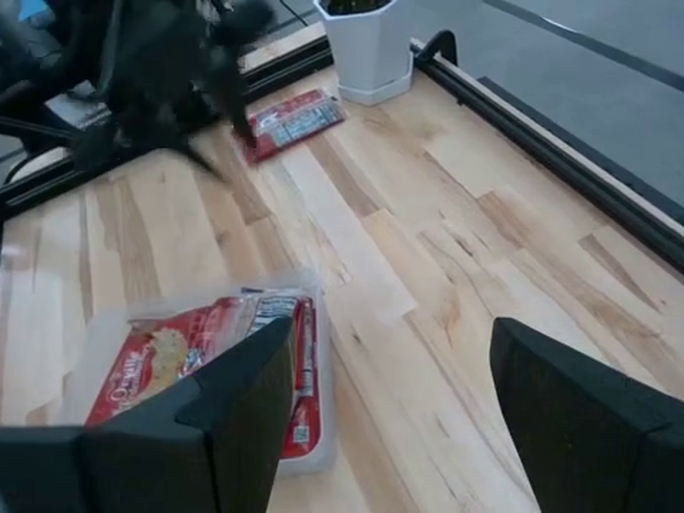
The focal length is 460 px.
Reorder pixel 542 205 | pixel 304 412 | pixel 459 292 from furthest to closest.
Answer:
pixel 542 205 > pixel 459 292 > pixel 304 412

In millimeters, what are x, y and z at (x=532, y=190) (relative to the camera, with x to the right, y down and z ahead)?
(225, -78, 542)

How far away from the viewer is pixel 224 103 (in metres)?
0.36

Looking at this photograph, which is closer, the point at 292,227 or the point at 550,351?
the point at 550,351

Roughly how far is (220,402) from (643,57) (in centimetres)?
271.1

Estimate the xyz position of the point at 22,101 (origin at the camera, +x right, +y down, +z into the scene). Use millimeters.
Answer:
(-690, -333, 1001)

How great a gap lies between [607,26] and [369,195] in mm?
2506

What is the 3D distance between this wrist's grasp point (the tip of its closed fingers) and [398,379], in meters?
0.34

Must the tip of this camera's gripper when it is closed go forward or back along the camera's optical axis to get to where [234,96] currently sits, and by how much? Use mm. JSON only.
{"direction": "forward", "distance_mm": 255}

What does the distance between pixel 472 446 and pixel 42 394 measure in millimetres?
475

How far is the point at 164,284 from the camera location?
59.1 centimetres

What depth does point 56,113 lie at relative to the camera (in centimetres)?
102.5

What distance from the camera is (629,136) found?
1862 millimetres

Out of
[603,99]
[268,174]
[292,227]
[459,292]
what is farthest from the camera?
[603,99]

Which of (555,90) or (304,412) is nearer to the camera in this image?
(304,412)

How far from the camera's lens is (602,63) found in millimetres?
2204

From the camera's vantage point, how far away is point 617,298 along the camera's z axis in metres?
0.43

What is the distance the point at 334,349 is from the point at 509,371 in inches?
15.21

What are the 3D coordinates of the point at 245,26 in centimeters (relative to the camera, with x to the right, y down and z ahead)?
(-7.1, -16.9, 34.0)

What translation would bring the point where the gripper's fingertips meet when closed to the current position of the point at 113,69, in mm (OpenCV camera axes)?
(-161, -141, 193)

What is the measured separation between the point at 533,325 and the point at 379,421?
17.1 centimetres

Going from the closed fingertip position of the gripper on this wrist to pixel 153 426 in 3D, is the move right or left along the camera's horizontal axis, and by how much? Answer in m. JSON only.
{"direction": "left", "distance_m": 0.037}

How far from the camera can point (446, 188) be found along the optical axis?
1.892 ft

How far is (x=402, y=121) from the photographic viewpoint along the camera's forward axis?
0.69 meters

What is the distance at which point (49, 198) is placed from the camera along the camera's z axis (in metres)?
0.79

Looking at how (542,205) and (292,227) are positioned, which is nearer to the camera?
(542,205)

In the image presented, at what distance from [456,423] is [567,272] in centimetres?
19.4
